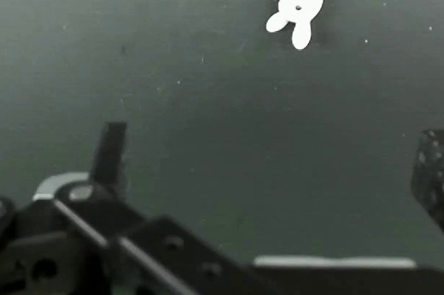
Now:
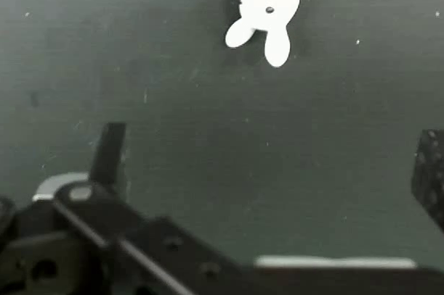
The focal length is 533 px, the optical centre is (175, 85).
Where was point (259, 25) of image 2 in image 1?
[291, 18]
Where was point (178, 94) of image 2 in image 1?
[226, 62]
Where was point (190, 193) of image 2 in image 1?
[225, 139]
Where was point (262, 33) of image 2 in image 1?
[292, 24]
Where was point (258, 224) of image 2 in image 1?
[274, 171]
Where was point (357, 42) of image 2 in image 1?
[365, 41]
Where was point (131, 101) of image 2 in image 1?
[191, 62]
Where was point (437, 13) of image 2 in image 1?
[429, 27]
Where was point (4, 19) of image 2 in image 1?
out of view
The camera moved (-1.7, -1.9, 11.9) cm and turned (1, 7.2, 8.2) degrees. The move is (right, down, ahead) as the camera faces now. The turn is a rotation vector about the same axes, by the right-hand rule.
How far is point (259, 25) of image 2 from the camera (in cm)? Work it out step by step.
Match in image 1: (291, 18)
Lens distortion: small
With the camera's turn undone = (291, 18) rotated by (-1, -7.2, -8.2) degrees = (213, 18)
Disparity in x = 213 - 259 = -46 px
Pixels from centre = 213 - 175 = 38 px
Depth = (focal length * move right - pixels from centre * move ahead) / disparity = (533 * (-1.7) - 38 * 11.9) / (-46) = (-906.1 - 452.2) / (-46) = -1358.3 / (-46) = 29.5 cm
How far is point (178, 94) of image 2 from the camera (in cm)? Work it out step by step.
Match in image 1: (226, 62)
Lens distortion: small
With the camera's turn undone = (226, 62) rotated by (-1, -7.2, -8.2) degrees = (156, 69)
Disparity in y = 69 - 94 = -25 px
Pixels from centre = 69 - 85 = -16 px
Depth = (focal length * move down - pixels from centre * move ahead) / disparity = (533 * (-1.9) - (-16) * 11.9) / (-25) = (-1012.7 - (-190.4)) / (-25) = -822.3 / (-25) = 32.9 cm
